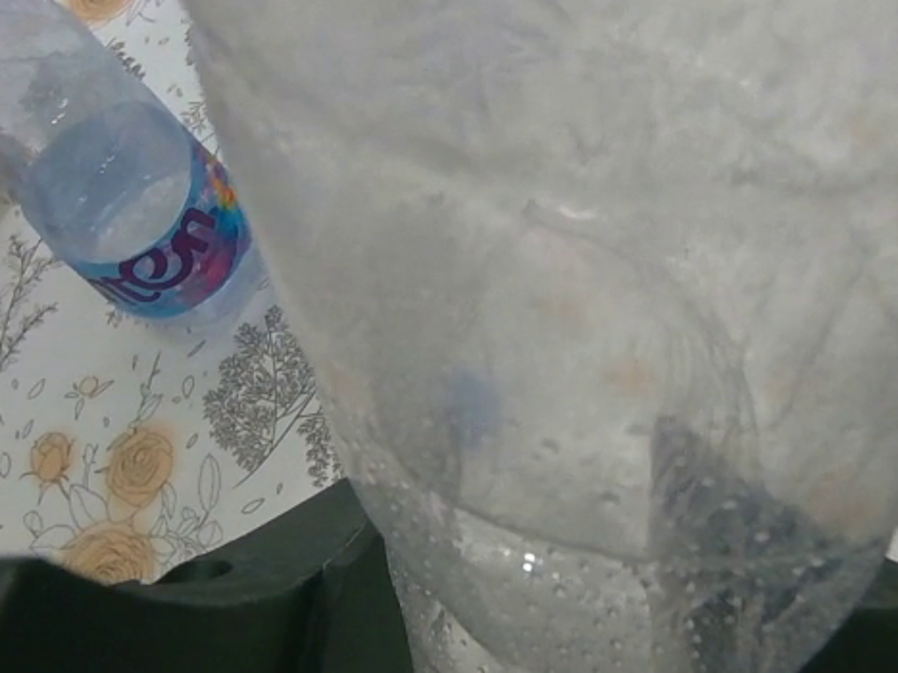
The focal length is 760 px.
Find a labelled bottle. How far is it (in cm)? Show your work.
Pixel: (125, 197)
Edge pixels: (23, 210), (146, 86)
Apparent size = sqrt((146 - 23)^2 + (210 - 86)^2) = 175 px
Physical size ≈ 5.3 cm
Depth = focal length * physical size / apparent size = 760 * 5.3 / 175 = 23.0 cm
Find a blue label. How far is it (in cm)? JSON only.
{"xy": [189, 264], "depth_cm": 25.0}
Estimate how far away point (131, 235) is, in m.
0.229
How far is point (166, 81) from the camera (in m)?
0.345
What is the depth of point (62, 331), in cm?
30.6
